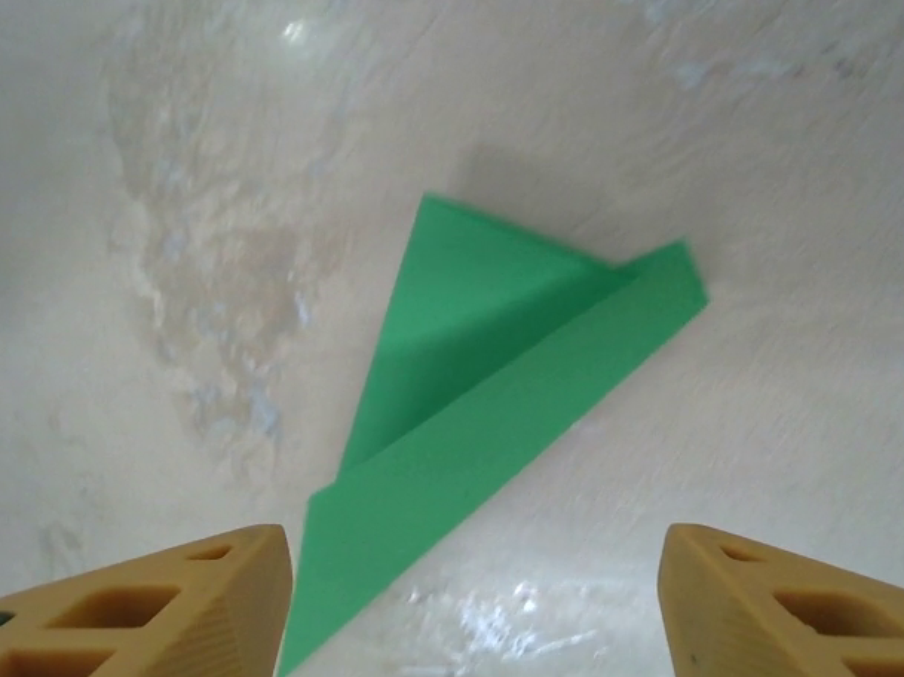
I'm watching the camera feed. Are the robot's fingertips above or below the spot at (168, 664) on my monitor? above
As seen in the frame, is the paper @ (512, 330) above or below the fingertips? above
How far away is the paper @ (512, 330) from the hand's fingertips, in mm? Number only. 86
